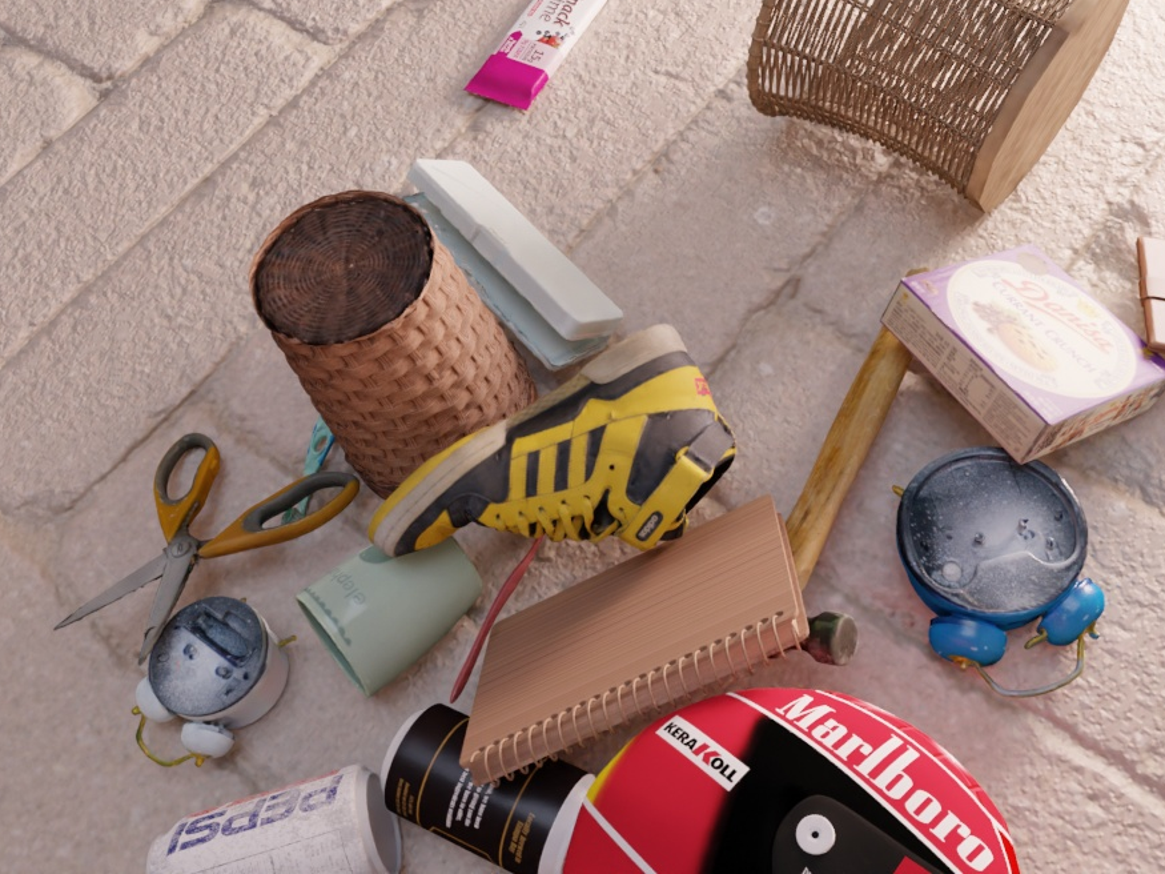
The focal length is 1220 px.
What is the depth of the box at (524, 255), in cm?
93.5
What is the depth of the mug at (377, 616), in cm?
83.1
